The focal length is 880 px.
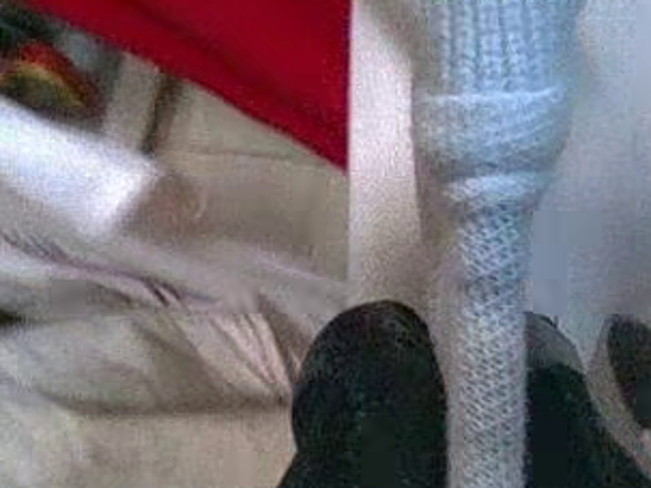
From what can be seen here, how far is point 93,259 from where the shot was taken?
1.998ft

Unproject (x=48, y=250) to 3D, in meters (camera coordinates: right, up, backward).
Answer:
(-0.192, -0.006, -0.608)

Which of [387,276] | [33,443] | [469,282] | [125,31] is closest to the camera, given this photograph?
[469,282]

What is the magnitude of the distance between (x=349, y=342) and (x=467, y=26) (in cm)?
2.8

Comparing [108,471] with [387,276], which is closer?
[387,276]

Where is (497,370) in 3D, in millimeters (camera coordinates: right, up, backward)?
(13, -9, -62)

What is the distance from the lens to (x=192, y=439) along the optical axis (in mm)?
461

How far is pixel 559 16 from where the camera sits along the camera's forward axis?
0.209ft

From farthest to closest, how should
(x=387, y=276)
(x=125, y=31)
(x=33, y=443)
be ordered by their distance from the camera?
(x=125, y=31) > (x=33, y=443) > (x=387, y=276)

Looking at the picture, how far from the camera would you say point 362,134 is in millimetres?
90

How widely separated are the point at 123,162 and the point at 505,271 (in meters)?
0.36

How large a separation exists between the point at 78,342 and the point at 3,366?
1.96 inches

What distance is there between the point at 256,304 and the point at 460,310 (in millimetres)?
572

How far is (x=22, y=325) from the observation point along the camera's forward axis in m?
0.55

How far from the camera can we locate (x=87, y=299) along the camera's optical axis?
0.60 m

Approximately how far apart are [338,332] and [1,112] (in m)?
0.35

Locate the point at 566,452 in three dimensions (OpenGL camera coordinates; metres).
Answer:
(0.018, -0.016, -0.063)

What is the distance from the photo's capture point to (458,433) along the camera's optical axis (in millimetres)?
62

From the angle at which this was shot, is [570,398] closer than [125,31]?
Yes

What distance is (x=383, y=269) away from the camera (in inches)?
3.80

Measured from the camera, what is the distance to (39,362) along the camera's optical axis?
1.677ft

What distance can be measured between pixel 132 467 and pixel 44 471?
45mm

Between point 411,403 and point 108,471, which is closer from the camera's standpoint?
point 411,403
